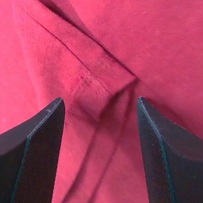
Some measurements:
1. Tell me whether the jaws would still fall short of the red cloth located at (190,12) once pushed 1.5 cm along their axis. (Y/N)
Y.
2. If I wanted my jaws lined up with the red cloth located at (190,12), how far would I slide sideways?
0.048 m right.
